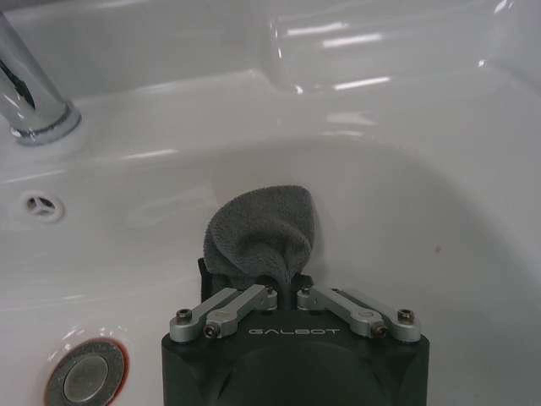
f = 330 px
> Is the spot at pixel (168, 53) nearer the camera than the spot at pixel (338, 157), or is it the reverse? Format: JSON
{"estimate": "spot at pixel (338, 157)"}
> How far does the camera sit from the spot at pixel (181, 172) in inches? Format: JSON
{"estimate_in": 9}
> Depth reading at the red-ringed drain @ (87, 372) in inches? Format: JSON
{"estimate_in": 10}
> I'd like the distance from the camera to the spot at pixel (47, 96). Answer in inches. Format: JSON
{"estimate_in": 10}
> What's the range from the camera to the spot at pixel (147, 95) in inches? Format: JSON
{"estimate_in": 11}
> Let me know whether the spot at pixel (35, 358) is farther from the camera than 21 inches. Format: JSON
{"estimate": false}
